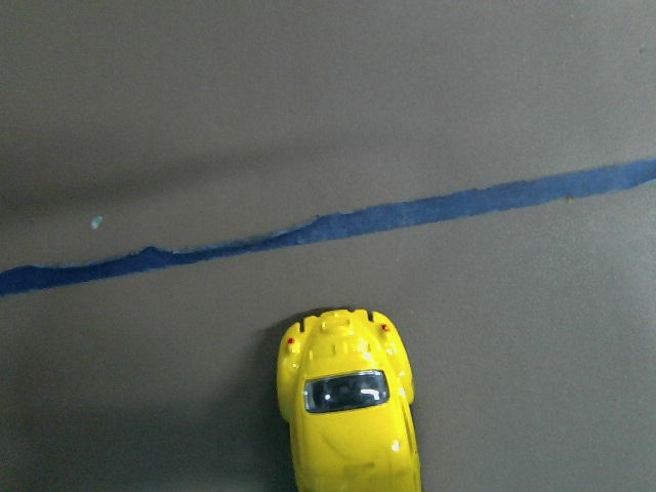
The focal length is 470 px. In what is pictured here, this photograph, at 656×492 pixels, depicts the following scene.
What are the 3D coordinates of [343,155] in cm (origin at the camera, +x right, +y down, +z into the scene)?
(0.5, -3.3, 17.5)

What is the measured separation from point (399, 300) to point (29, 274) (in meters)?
0.139

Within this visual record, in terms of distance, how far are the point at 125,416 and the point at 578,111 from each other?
0.674 feet

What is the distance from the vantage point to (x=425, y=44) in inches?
6.81

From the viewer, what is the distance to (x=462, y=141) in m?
0.175

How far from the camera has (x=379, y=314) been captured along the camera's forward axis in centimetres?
17.0

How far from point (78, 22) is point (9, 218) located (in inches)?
3.02

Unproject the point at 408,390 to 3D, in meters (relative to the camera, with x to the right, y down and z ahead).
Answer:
(0.026, 0.049, 0.158)

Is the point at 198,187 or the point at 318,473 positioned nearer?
the point at 318,473

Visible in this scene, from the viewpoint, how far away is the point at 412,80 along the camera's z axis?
6.84 inches

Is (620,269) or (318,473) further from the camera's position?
(620,269)

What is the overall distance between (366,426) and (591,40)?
6.22 inches

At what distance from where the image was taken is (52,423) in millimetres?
181

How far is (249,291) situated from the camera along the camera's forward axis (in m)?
0.179

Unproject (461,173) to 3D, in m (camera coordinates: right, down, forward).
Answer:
(0.049, -0.026, 0.176)

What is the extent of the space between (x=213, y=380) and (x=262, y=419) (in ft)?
0.079

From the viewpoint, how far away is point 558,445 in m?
0.182

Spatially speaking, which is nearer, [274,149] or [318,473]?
[318,473]

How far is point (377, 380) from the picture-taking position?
149 millimetres

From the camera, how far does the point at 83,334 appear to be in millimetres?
179

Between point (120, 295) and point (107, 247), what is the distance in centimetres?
1.9
